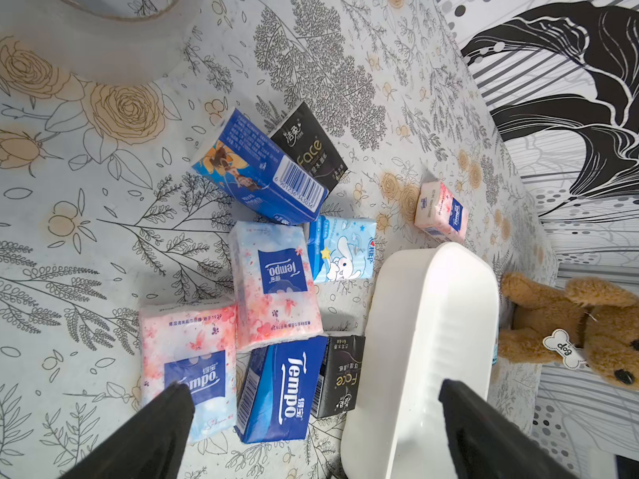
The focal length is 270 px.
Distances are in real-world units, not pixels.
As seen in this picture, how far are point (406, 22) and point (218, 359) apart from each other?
37.2cm

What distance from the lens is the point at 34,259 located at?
5.16 inches

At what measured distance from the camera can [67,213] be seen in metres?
0.138

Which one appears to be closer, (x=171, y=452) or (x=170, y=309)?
(x=171, y=452)

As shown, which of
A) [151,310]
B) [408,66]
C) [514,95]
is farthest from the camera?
[514,95]

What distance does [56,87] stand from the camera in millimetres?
135

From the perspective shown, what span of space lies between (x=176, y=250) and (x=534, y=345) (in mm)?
545

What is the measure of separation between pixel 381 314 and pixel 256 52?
0.230 meters

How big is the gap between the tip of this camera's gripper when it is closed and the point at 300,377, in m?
0.111

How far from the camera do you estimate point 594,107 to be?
0.405 metres

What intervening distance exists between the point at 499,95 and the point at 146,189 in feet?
1.673

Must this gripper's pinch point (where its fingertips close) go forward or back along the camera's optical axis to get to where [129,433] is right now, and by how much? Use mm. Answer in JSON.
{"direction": "back", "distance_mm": 28}

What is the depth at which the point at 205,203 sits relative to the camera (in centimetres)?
18.3

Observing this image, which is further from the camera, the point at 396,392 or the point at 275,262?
the point at 396,392

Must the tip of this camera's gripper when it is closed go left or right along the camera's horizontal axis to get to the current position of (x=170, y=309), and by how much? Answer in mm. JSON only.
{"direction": "left", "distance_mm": 80}

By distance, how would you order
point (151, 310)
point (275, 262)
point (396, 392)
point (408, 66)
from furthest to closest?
point (408, 66) > point (396, 392) > point (275, 262) > point (151, 310)

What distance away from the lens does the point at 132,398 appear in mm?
158

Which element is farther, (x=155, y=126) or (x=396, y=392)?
(x=396, y=392)

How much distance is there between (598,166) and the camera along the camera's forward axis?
48.1cm

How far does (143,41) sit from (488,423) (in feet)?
0.620

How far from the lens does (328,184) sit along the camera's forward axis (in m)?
0.219

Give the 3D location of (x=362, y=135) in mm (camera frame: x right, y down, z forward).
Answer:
(43, -97, 274)

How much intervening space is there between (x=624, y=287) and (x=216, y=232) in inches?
37.11

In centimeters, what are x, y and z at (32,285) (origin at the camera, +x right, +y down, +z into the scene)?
(-14.6, 2.2, 13.1)

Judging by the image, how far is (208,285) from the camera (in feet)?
0.606

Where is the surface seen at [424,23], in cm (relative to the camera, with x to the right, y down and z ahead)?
(12.7, -24.7, 33.5)

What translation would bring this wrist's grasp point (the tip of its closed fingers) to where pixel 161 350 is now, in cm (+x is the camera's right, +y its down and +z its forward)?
(-8.2, 0.5, 4.7)
